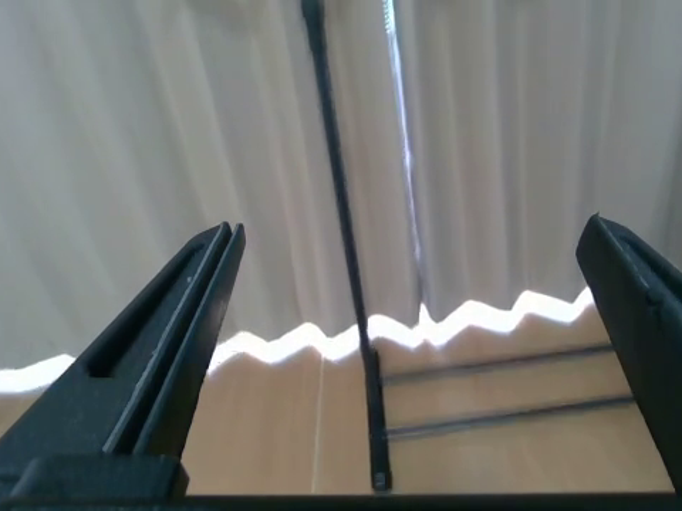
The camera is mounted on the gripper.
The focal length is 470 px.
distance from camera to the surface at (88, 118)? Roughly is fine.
approximately 101 cm
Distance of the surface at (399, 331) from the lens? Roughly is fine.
approximately 123 cm
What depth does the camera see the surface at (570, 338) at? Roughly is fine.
approximately 110 cm
